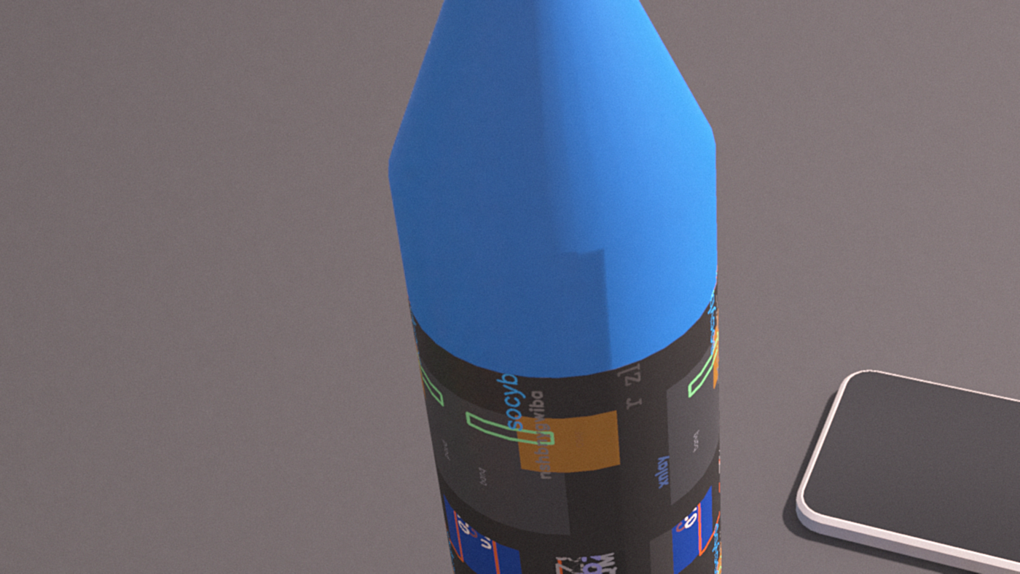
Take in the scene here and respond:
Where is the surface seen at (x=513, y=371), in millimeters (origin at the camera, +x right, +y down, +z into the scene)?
(1, 19, 384)

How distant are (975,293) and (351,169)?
265mm

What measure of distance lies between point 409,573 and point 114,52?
1.241 feet

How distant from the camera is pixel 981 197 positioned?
664mm

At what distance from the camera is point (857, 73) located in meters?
0.74

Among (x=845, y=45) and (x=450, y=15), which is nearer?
(x=450, y=15)

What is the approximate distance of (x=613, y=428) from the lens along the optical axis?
394 mm

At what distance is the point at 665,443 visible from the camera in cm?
40.6

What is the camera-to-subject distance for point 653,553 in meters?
0.43

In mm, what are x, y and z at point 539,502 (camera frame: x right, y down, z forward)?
(7, 53, 410)

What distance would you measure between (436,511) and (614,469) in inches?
6.56

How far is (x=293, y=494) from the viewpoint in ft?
1.87

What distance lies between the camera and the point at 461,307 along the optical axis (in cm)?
37.9

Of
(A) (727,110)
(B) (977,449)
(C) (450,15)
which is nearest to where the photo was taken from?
(C) (450,15)

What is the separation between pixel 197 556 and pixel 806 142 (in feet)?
1.02

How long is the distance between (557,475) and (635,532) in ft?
0.10

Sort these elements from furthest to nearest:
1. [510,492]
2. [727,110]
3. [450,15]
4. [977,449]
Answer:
[727,110] > [977,449] > [510,492] > [450,15]

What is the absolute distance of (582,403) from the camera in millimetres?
387

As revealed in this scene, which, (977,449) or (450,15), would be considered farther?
(977,449)

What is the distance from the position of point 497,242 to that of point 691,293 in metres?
0.05

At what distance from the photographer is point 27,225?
0.71 metres

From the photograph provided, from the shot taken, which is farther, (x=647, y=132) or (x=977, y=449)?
(x=977, y=449)

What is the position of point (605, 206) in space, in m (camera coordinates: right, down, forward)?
(0.020, -0.017, 0.358)
